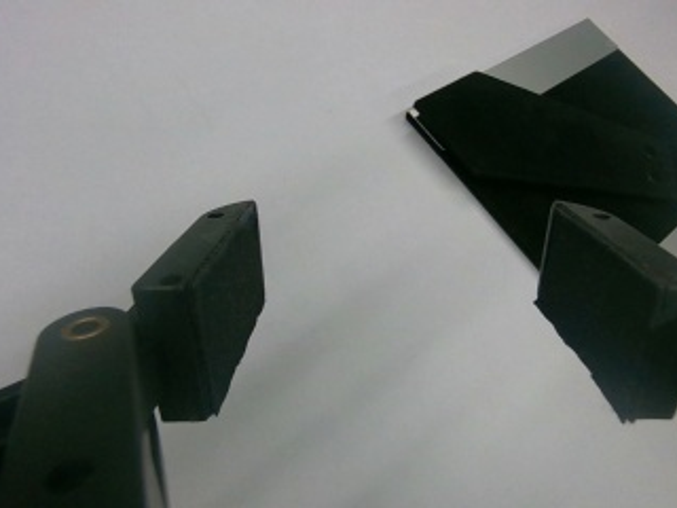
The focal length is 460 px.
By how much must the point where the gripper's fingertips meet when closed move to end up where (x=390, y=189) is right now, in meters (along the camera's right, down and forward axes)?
(0.011, -0.026, 0.109)

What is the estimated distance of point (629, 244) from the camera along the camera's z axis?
8.2cm

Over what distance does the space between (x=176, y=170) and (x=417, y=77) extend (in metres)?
0.135

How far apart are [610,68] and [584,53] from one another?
0.018 meters

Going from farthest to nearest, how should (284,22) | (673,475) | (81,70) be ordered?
(284,22) → (81,70) → (673,475)

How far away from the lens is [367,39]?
0.253 meters

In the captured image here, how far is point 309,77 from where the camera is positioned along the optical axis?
0.775 feet

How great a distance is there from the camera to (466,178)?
22.2 centimetres

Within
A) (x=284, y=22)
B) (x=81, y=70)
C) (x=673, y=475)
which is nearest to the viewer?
(x=673, y=475)

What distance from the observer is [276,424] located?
0.169 meters

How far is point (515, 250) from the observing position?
213 mm

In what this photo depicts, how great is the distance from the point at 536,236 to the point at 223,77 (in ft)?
0.560

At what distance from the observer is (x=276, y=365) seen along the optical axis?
177 mm

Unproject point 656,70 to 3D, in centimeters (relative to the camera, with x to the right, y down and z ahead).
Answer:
(20.7, -11.9, 28.0)

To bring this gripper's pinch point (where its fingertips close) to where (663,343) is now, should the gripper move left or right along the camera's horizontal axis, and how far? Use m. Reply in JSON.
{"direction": "right", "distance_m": 0.041}

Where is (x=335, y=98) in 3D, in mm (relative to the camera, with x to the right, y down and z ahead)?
(-1, -79, 233)

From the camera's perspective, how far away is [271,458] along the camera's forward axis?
16.4 cm

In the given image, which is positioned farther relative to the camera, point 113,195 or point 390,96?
point 390,96

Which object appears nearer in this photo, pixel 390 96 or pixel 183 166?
pixel 183 166

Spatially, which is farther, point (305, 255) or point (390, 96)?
point (390, 96)

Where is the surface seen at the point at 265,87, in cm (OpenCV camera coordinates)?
(-3.5, -8.2, 22.9)

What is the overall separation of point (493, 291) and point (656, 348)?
0.430ft

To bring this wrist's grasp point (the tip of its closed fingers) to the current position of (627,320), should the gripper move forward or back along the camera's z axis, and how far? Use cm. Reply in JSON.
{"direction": "back", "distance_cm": 3.0}

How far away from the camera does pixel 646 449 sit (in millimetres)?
184

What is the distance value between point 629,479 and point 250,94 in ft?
0.785

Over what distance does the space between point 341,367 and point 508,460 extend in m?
0.075

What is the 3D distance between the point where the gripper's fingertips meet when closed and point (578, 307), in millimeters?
43
